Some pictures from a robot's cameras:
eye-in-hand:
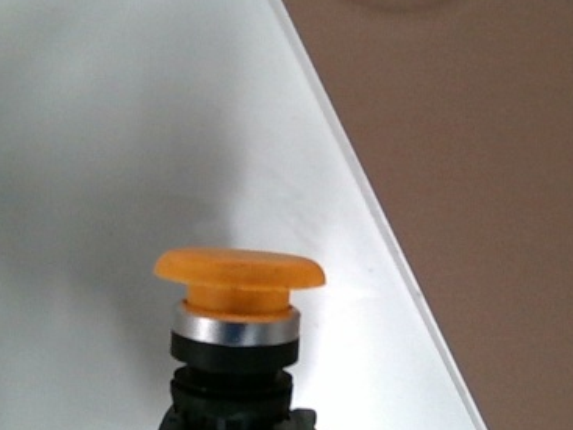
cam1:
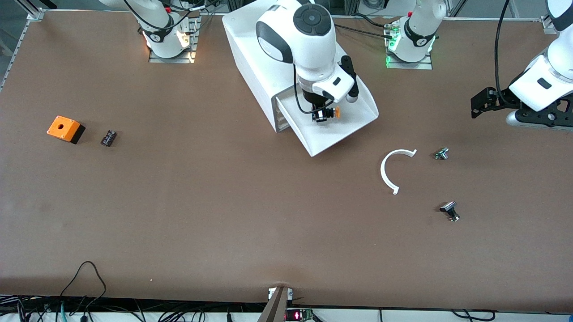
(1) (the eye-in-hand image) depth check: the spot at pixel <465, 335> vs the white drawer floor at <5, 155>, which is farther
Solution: spot at pixel <465, 335>
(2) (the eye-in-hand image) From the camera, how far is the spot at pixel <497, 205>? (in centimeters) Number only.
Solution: 44.7
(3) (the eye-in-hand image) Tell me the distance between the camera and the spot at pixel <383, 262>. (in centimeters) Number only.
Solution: 23.0
